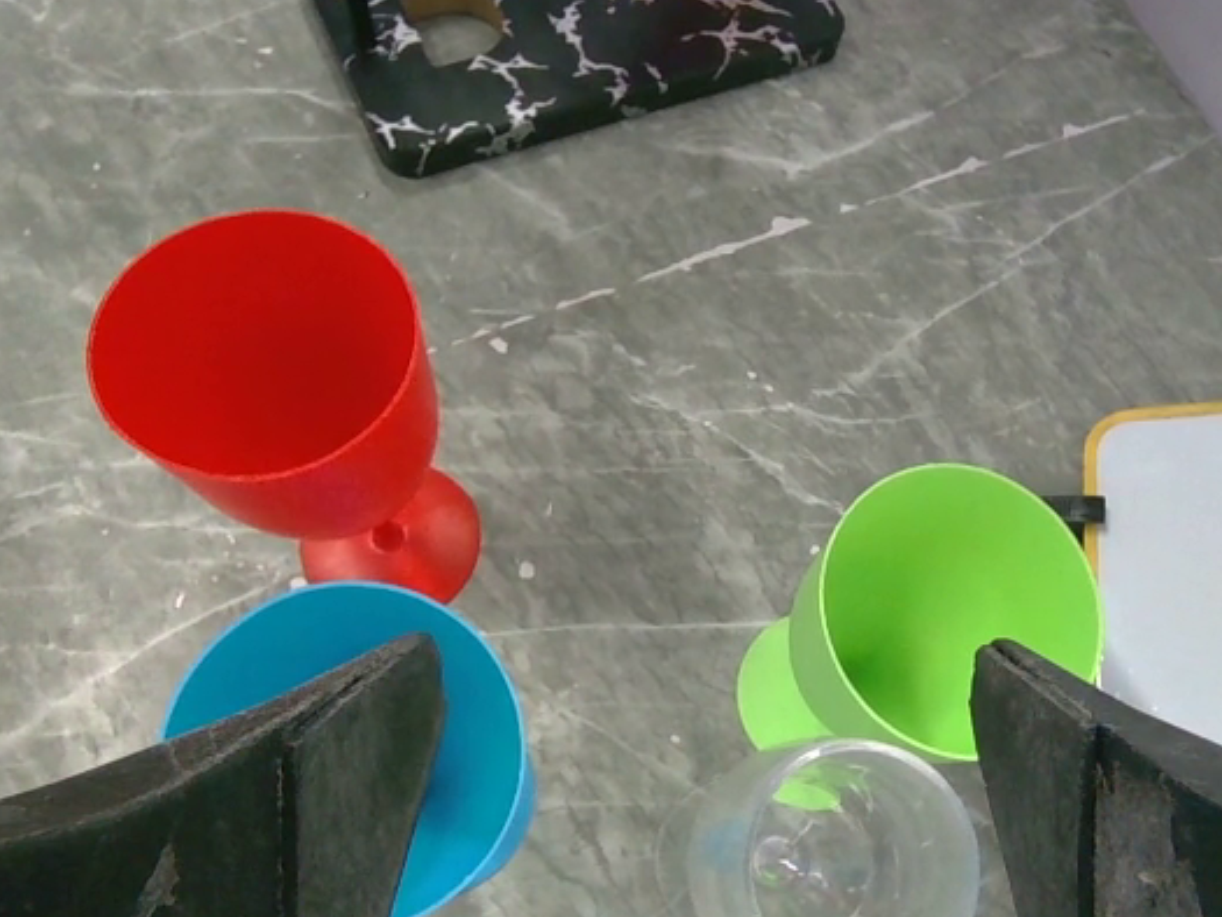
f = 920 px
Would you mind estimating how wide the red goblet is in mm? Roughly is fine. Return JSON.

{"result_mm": 81}

